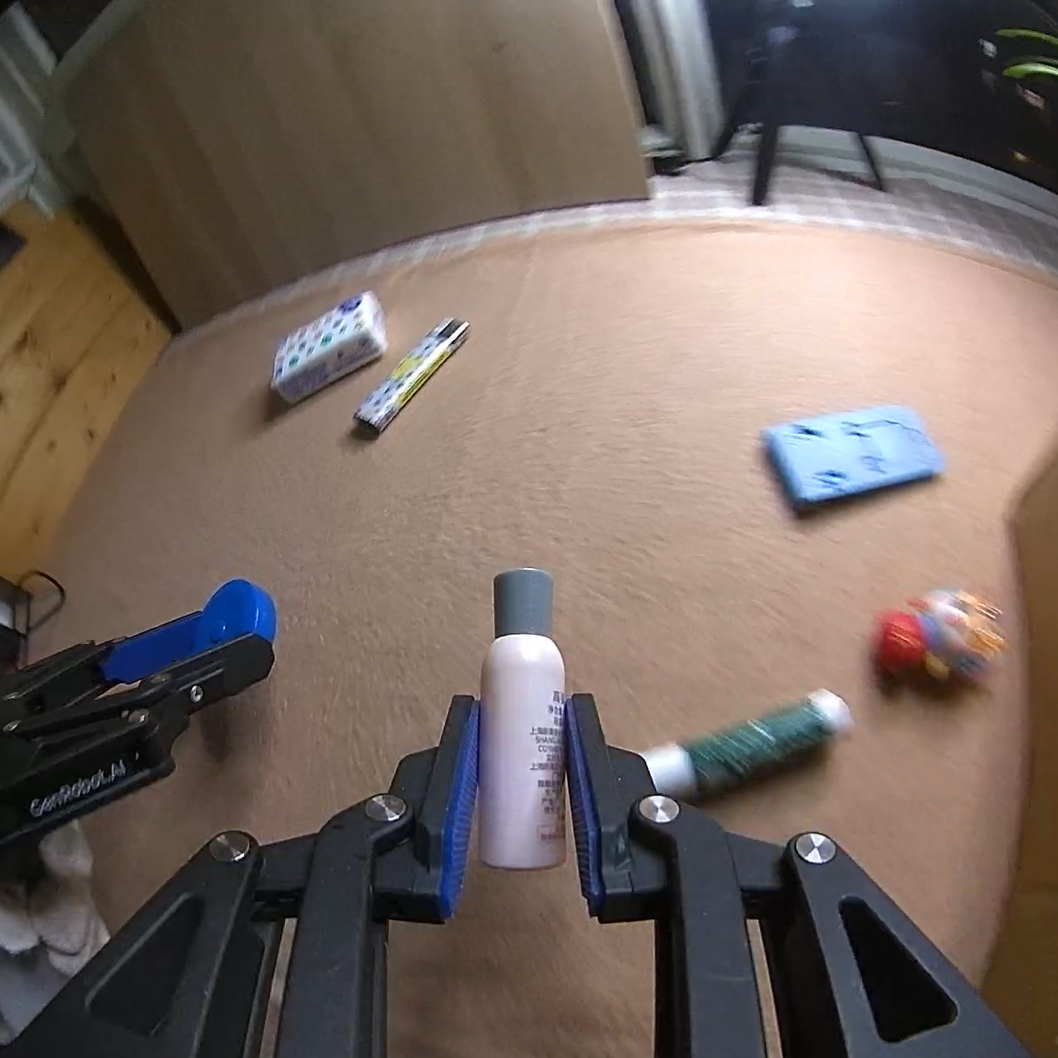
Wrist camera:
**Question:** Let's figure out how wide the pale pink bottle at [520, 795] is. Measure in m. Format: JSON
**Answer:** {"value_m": 0.018}

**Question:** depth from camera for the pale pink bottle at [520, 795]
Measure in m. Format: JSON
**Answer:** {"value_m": 0.103}

